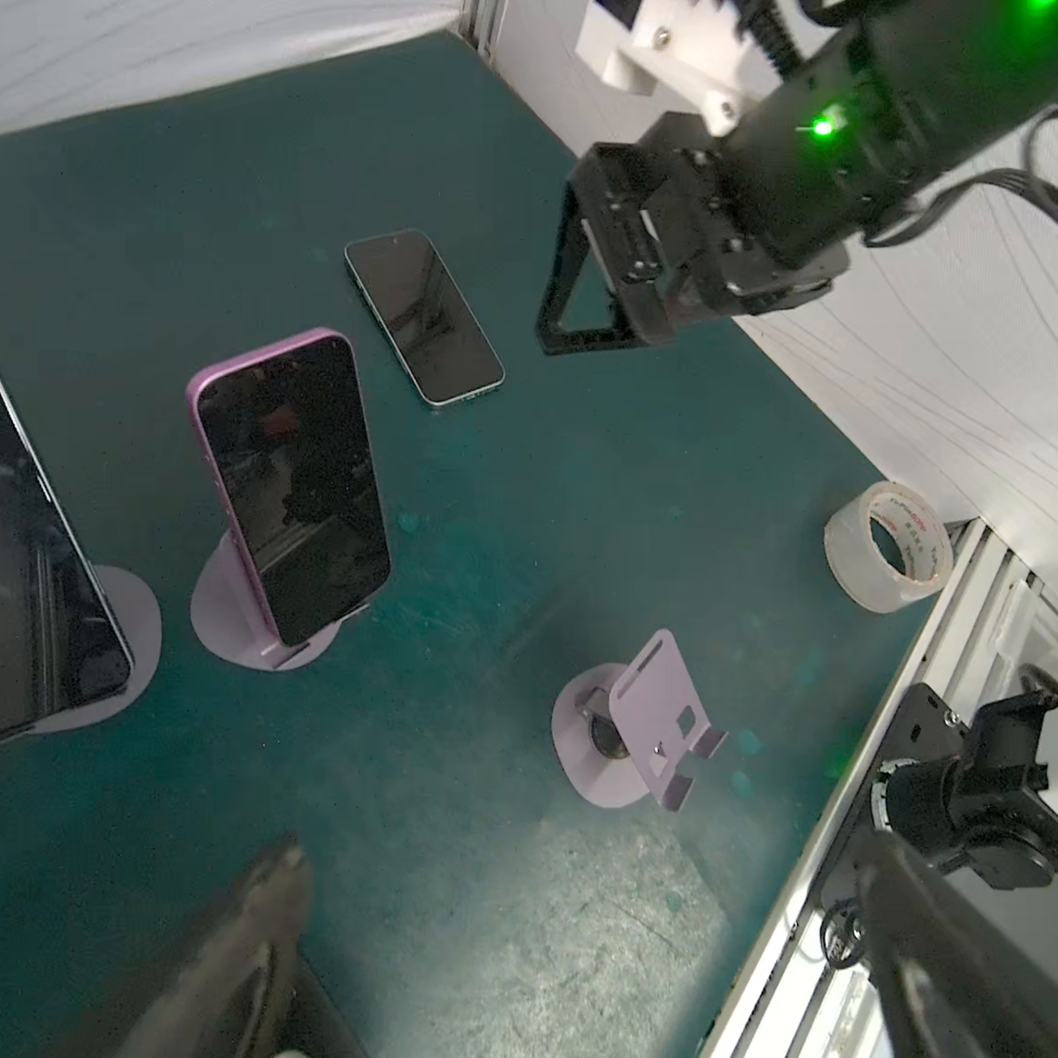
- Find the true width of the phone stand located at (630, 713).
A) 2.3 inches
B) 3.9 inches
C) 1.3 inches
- B
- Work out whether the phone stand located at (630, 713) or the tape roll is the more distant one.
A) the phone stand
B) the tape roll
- B
